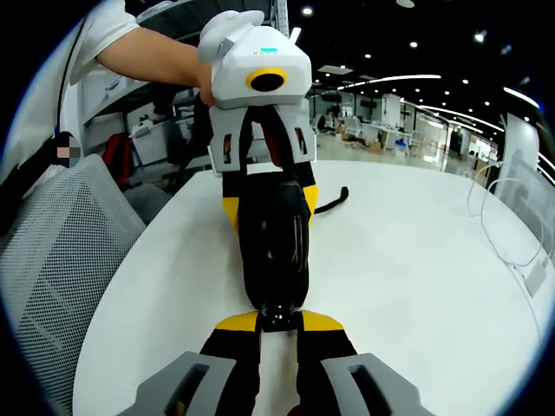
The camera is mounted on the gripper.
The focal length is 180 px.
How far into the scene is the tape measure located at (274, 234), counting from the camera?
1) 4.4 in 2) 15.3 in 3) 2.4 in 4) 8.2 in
1
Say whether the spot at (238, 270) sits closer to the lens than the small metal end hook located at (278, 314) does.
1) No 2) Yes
1
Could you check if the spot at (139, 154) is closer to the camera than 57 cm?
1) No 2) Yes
1
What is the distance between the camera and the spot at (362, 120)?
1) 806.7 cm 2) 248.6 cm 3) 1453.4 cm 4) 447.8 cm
4
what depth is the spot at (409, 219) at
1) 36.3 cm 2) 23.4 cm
2
